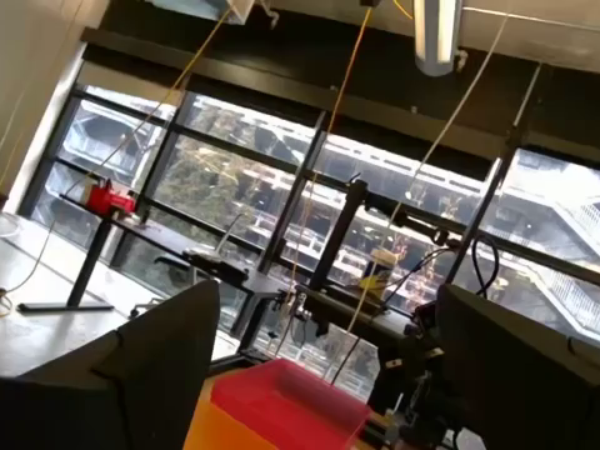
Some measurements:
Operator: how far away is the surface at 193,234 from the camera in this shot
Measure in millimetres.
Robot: Around 3880 millimetres
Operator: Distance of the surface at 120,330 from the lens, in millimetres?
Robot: Around 74 millimetres
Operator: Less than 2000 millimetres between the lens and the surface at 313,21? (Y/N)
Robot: N
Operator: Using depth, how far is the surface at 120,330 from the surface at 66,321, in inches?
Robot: Around 116.5 inches
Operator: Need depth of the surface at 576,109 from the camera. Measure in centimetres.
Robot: Around 317.1 centimetres
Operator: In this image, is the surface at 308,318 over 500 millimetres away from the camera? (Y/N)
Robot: Y
